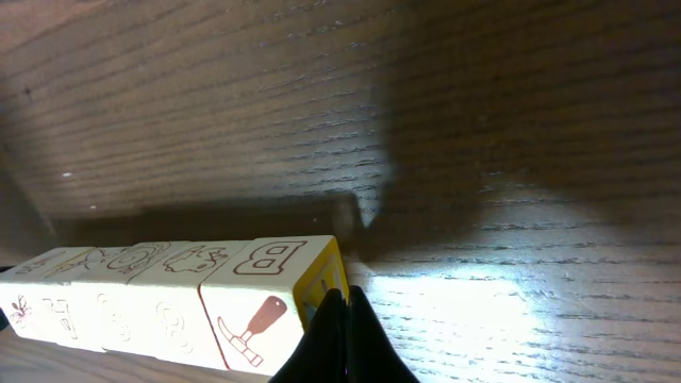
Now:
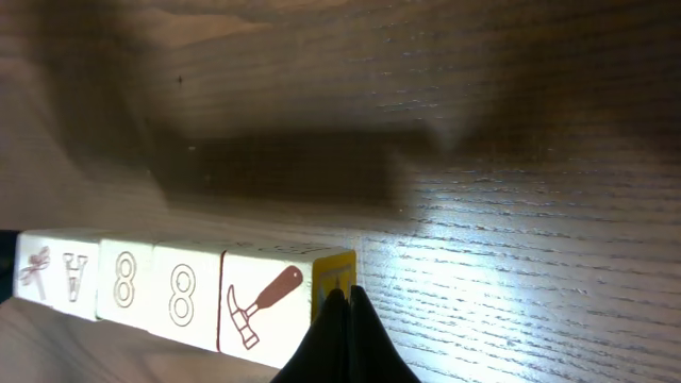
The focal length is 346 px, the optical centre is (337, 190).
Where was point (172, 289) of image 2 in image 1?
moved
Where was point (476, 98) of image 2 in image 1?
[380, 60]
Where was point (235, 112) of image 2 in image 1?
[100, 123]
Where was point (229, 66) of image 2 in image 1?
[77, 65]
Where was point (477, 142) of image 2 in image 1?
[392, 119]
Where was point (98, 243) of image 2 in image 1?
moved
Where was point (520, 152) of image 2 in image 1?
[450, 126]
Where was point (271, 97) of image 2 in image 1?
[135, 98]
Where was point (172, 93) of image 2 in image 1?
[23, 109]
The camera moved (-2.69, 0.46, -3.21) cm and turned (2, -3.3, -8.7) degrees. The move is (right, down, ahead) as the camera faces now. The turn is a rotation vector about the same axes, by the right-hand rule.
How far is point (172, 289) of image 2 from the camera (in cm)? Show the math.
Match in image 1: it moved, so can't triangulate
Depth by eye ≈ 10.8 cm
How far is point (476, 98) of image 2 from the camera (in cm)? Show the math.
Match in image 1: (380, 60)
Lens distortion: small
With the camera's turn undone = (380, 60) rotated by (-2, 3.3, 8.7) degrees = (418, 82)
Disparity in x = 418 - 476 = -58 px
Pixels from centre = 418 - 337 = 81 px
Depth = (focal length × move right - pixels from centre × move ahead) / disparity = (346 × (-2.69) - 81 × (-3.21)) / (-58) = (-930.74 - (-260.01)) / (-58) = -670.73 / (-58) = 11.6 cm
